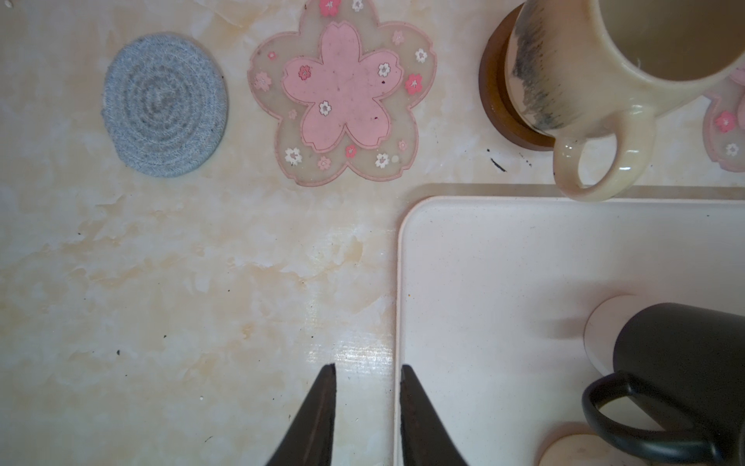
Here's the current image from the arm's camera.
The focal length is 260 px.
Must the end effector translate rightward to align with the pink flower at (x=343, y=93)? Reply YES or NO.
NO

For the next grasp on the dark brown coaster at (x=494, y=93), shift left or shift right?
Right

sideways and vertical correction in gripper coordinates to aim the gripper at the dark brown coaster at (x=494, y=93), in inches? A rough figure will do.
Right: 4 inches, then up: 3 inches

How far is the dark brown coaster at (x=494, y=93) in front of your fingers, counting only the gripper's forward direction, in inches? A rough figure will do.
Approximately 6 inches

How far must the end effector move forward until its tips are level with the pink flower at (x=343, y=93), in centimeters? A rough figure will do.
Approximately 18 centimeters

